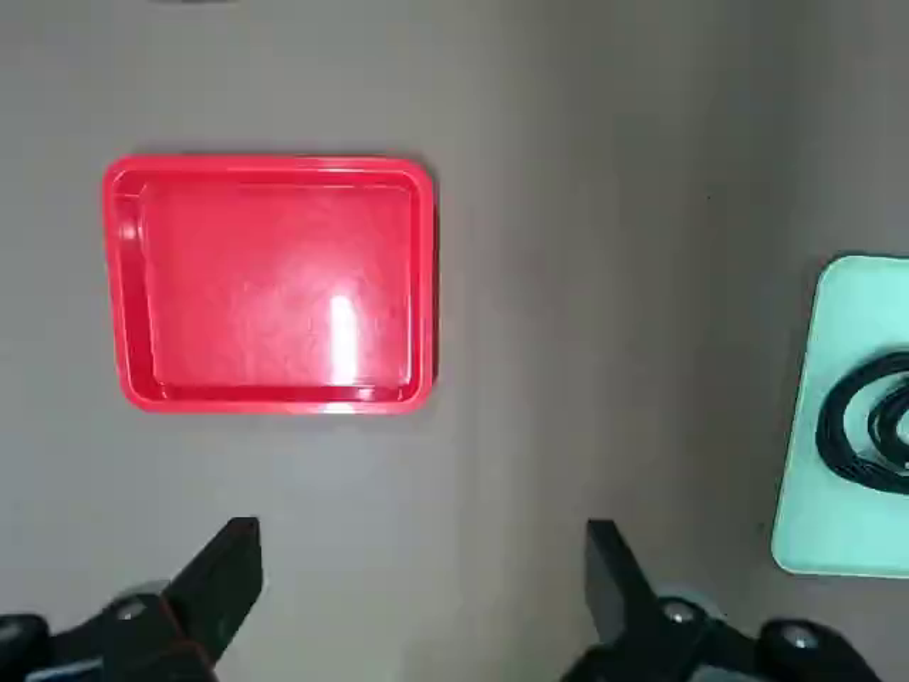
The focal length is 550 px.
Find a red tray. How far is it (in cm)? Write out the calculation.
Location: (273, 277)
Opposite edges: (110, 284), (433, 284)
Size in pixels = 433 - 110 = 323 px
True size ≈ 33.6 cm
Distance = focal length × true size / size in pixels = 550 × 33.6 / 323 = 57.2 cm
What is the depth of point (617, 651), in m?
0.081
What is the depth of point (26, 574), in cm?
64.5
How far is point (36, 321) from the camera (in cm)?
59.6
